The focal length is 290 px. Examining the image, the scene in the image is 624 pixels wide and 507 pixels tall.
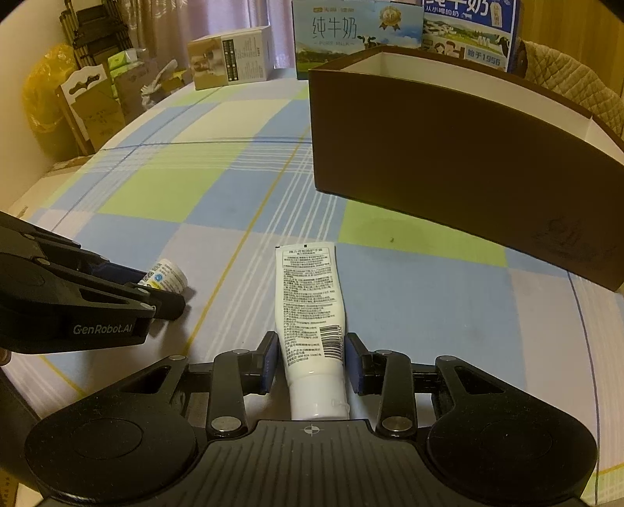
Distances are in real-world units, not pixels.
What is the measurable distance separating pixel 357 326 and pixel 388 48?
39.2 cm

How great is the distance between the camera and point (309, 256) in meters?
0.205

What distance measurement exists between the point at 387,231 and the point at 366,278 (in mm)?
55

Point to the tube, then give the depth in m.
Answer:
(307, 296), 0.168 m

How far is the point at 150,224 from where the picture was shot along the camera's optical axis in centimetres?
26.0

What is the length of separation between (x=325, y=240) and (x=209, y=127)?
326 mm

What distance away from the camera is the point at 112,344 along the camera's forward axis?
0.098m

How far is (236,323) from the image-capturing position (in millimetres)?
187

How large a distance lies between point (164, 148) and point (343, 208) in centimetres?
31.1

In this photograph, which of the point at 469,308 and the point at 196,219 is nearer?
the point at 469,308

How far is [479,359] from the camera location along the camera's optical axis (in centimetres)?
16.0

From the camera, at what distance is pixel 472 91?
312 mm

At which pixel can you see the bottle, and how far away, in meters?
(168, 275), 0.183 meters

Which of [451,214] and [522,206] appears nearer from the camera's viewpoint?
[522,206]

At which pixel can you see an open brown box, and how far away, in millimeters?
(448, 155), 190 millimeters

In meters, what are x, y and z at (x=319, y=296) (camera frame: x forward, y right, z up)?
(0.168, 0.005, -0.015)

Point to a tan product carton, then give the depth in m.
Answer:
(230, 58), 0.520 m

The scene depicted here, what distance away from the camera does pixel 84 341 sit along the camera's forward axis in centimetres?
8.1

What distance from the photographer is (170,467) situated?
1.59 inches

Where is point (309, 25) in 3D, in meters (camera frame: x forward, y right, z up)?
(0.452, -0.005, 0.514)

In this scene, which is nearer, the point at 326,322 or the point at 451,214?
the point at 326,322
